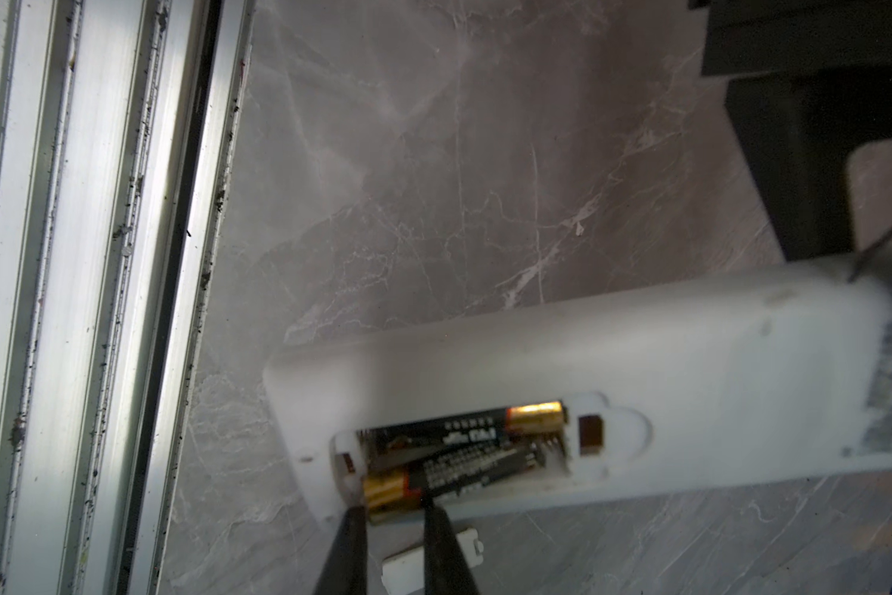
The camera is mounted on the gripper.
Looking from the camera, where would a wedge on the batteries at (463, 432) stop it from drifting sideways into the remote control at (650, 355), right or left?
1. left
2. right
2
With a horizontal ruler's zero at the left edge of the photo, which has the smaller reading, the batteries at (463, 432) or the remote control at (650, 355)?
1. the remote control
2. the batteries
2
